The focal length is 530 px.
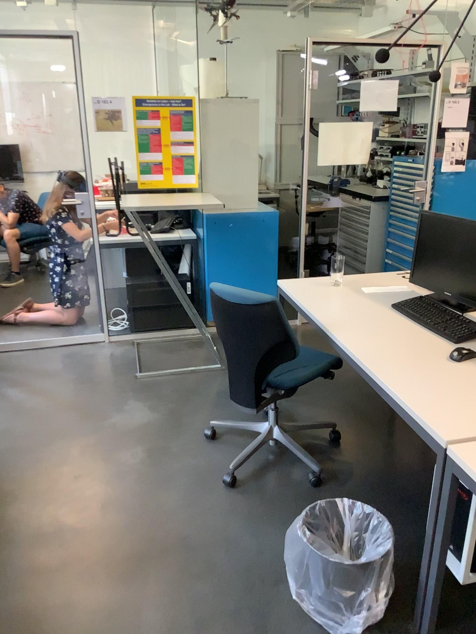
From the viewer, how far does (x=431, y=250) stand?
102 inches

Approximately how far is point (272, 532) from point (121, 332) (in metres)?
2.34

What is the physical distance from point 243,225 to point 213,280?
1.55 ft

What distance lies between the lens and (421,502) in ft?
7.46

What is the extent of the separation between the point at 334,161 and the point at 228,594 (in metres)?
3.12

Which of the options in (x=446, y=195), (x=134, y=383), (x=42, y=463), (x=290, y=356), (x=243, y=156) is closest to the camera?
(x=290, y=356)

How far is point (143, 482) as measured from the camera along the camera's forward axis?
241 cm

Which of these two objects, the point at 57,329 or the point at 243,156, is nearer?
the point at 243,156

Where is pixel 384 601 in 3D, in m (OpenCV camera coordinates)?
(0.47, 0.93, 1.69)

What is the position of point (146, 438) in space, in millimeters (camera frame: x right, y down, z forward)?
(-471, 668, 2748)

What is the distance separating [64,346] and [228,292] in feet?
7.34

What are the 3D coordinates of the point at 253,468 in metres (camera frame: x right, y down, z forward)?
(0.07, 0.74, 2.48)

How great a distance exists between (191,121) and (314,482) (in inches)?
101

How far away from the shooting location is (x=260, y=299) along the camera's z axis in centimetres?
210

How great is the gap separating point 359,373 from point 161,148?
2405mm

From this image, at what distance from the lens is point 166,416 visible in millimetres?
2963

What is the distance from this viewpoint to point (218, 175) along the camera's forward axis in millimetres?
3873

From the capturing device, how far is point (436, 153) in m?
4.16

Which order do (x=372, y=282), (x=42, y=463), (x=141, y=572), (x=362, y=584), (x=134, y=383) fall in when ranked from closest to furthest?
(x=362, y=584) < (x=141, y=572) < (x=42, y=463) < (x=372, y=282) < (x=134, y=383)

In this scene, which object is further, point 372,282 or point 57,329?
point 57,329

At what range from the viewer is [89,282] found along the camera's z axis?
406 centimetres

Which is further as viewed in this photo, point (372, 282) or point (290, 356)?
point (372, 282)

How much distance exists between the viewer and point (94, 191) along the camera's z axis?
140 inches
